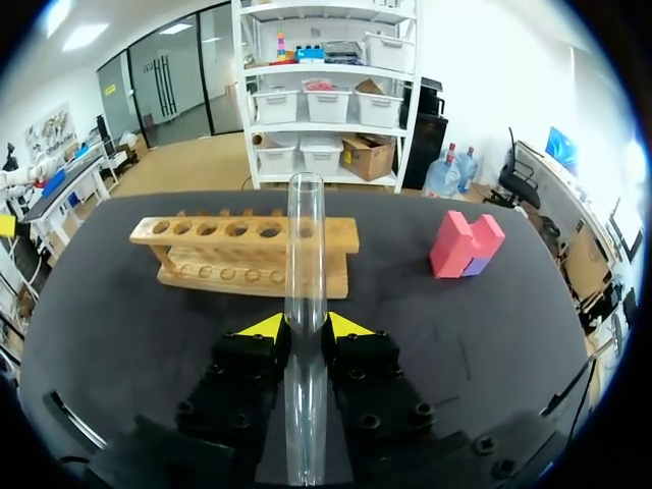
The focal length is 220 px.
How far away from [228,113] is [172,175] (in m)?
1.396

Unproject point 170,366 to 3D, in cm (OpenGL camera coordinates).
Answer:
(-14.9, -13.6, -15.9)

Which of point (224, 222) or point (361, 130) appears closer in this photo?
point (224, 222)

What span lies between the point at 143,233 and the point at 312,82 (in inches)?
51.19

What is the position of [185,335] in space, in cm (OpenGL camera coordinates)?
(-13.8, -10.8, -18.7)

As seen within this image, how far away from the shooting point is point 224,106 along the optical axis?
2659 millimetres

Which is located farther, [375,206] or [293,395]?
[375,206]

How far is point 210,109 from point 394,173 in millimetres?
2885

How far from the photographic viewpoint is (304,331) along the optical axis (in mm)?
99

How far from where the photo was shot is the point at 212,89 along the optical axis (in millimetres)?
2415

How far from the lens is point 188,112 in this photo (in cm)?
263.8

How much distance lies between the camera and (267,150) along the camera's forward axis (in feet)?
4.626

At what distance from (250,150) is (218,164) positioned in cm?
98.0

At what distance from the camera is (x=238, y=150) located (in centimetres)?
240.6

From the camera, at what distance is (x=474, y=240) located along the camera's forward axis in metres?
0.196

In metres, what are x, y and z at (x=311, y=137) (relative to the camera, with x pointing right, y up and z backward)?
(-0.011, 0.778, -1.550)

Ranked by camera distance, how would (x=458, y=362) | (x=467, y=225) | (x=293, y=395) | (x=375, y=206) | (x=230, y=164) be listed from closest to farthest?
(x=293, y=395) → (x=458, y=362) → (x=467, y=225) → (x=375, y=206) → (x=230, y=164)

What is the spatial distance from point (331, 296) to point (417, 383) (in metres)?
0.132

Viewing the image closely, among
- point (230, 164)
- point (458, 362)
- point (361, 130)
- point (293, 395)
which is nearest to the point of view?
point (293, 395)

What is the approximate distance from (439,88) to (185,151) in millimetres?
3225

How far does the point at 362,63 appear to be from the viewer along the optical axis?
1151 millimetres

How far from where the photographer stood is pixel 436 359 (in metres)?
0.169

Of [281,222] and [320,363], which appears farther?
[281,222]
